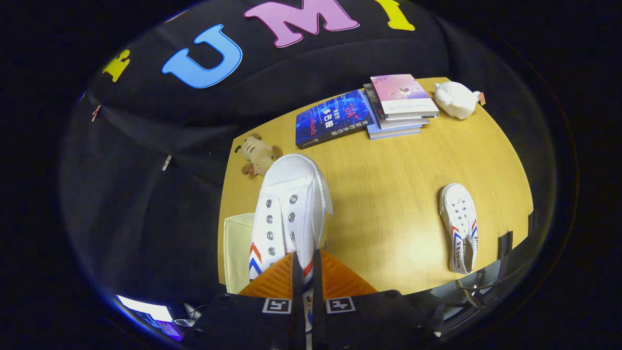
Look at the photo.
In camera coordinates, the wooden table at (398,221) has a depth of 36 cm.
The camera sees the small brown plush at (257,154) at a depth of 58 cm.
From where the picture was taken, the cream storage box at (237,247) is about 35 cm away.
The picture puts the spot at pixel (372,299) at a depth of 6 cm.
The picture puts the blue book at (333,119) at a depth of 52 cm.
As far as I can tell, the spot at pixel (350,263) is 35 cm from the camera.
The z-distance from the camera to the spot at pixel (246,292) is 7 cm.
